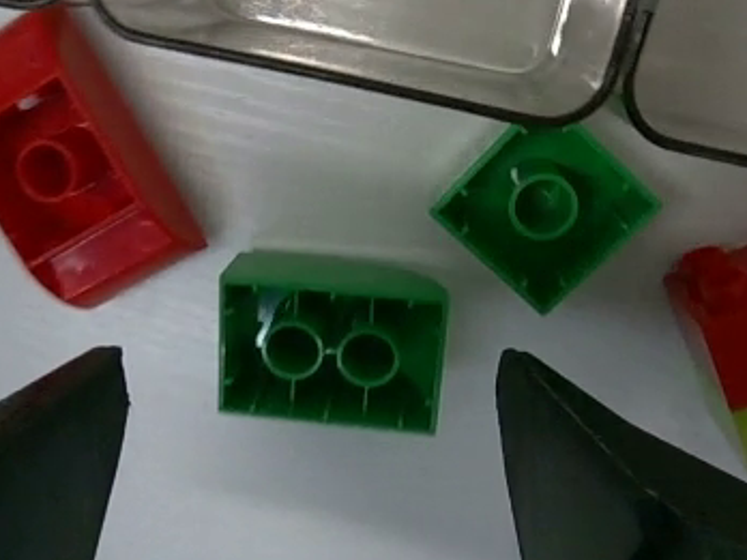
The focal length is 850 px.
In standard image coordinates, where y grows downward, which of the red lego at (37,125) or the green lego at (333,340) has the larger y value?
the green lego
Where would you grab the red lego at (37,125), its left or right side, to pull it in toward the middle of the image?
right
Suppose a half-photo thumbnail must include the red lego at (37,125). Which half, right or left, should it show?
left
